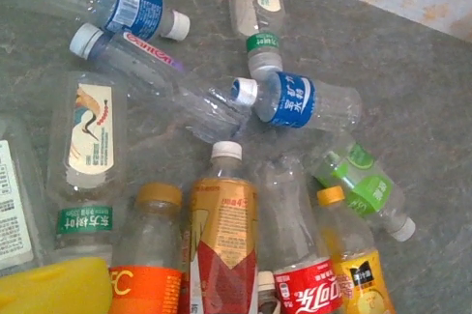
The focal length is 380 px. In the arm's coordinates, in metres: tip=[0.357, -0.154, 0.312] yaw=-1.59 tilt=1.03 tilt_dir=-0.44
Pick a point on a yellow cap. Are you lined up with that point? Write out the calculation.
Yellow cap: pixel (329, 195)
Spot straight below the gripper: (103, 295)
Error right in the image ≈ 0.211 m
Error up in the image ≈ 0.107 m
Image right, in the arm's axes = (cos(yaw), sin(yaw)) = (cos(-1.59), sin(-1.59)) = (-0.019, -1.000)
Image up, in the arm's axes = (-sin(yaw), cos(yaw)) = (1.000, -0.019)
Move = error right × image right + error up × image up = 0.211 × (-0.019, -1.000) + 0.107 × (1.000, -0.019) = (0.103, -0.213) m
Target = tip + move = (0.357, -0.154) + (0.103, -0.213) = (0.460, -0.367) m
Length of the move = √(0.103² + (-0.213)²) = 0.237 m
Lined up (within 0.02 m)? 0.237 ≥ 0.02, so no
